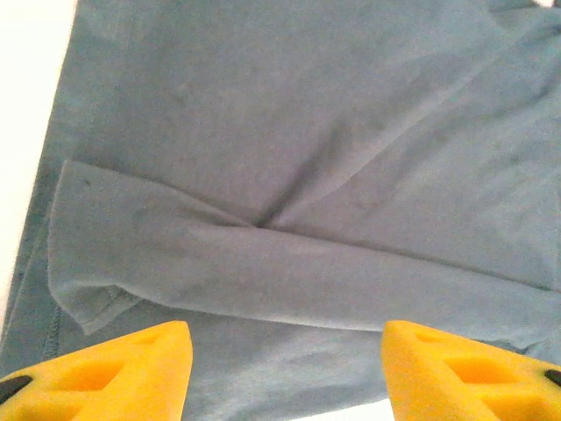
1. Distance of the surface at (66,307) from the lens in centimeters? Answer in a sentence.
The depth is 15.2 cm.
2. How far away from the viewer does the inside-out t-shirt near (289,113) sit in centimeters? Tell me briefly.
19.8 cm, roughly.
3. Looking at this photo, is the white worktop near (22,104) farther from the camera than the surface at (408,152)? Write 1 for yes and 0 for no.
0
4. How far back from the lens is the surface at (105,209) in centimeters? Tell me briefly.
About 15.7 cm.
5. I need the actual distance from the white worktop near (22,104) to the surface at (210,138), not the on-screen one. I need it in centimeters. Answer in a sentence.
It's about 7.9 cm.
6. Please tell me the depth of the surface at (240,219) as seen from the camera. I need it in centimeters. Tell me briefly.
Looks like 18.8 cm.
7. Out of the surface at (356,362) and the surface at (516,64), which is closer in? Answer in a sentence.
The surface at (356,362) sits closer.
